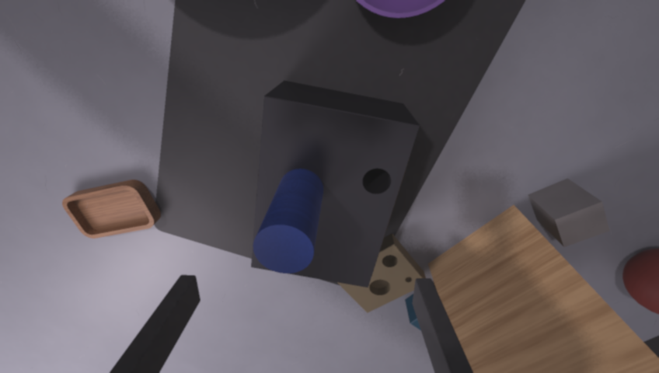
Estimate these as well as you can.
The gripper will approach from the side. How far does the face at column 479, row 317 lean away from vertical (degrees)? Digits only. 0
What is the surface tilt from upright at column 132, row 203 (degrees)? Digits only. 90
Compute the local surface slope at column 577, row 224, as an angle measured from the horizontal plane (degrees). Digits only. 0
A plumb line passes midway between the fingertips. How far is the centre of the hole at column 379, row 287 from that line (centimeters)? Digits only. 14
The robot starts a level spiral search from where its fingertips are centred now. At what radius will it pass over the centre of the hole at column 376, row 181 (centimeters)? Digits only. 3
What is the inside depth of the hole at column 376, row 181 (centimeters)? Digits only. 3
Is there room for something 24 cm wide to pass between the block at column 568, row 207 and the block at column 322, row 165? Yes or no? No
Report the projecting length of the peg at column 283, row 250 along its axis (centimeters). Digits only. 6
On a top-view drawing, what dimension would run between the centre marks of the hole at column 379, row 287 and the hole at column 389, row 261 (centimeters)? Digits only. 3
